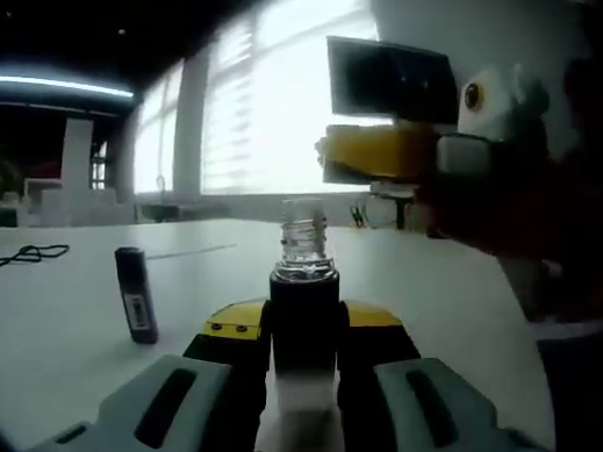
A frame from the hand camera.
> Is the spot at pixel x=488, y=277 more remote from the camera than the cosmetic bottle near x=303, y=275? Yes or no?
yes
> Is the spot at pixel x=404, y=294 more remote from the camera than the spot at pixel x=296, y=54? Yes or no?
no
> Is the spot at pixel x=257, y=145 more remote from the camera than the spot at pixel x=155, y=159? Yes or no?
no
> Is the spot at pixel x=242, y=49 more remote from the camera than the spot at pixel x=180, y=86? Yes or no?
no
